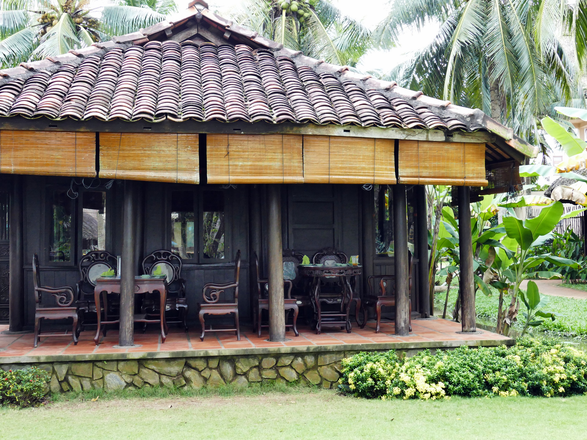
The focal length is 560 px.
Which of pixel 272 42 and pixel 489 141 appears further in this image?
pixel 272 42

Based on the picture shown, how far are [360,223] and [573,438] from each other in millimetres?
4702

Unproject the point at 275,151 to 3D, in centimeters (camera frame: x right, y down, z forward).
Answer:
(-20, -77, 624)

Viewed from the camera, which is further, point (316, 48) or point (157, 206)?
point (316, 48)

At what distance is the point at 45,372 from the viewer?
5822 mm

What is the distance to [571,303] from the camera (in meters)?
13.2

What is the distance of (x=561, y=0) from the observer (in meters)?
11.5

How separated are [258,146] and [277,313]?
1.97 meters

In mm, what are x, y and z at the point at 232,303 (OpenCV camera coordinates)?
(-756, 1041, 6952)

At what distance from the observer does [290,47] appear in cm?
1617

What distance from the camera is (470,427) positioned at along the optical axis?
496 cm

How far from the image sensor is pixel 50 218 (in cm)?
797

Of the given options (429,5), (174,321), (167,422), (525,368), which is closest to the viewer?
(167,422)

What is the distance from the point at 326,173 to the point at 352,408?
2.54 m

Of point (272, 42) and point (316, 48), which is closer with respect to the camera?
point (272, 42)

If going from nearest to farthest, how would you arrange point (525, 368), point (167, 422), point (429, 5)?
point (167, 422) → point (525, 368) → point (429, 5)

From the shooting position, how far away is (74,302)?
7.10 meters

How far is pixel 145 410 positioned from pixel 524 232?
18.2 ft

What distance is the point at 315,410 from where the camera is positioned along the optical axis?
553cm

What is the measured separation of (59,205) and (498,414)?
6.32 meters

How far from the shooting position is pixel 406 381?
5.90 metres

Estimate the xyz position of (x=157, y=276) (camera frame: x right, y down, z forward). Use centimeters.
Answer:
(-168, 70, 686)

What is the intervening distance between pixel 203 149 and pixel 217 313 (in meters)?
2.14
